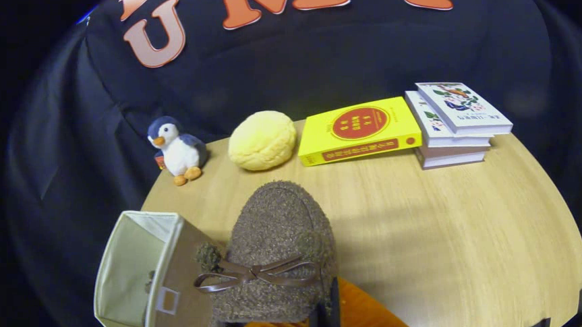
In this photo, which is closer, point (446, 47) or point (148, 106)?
point (446, 47)

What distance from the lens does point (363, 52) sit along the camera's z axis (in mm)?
526

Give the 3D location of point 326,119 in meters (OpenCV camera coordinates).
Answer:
(0.088, -0.133, 0.558)

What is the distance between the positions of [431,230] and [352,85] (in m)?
0.509

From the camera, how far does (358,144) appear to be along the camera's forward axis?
1.423 feet

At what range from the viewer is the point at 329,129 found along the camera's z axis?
51.1cm

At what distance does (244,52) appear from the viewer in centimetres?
59.0

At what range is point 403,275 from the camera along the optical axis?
0.833ft

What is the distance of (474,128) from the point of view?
1.040 feet

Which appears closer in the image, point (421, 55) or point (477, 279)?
point (477, 279)

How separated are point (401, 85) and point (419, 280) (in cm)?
58.8

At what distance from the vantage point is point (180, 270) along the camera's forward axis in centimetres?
22.4

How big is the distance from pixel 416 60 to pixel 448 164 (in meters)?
0.371

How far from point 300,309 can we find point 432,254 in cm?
28.2

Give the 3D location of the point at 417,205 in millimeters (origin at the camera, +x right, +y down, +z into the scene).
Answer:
(222, 82, 337)

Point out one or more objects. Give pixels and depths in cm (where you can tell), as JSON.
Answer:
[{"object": "small fuzzy tuft", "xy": [208, 255]}, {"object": "penguin plush", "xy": [178, 150], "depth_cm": 58.5}, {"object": "yellow book", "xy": [360, 130], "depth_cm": 46.1}, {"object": "yellow round plush", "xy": [262, 139], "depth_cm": 48.1}, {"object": "brown fuzzy shoe", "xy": [278, 243]}, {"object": "storage box", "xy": [134, 270]}]

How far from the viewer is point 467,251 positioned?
238 mm

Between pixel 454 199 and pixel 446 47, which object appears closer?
pixel 454 199
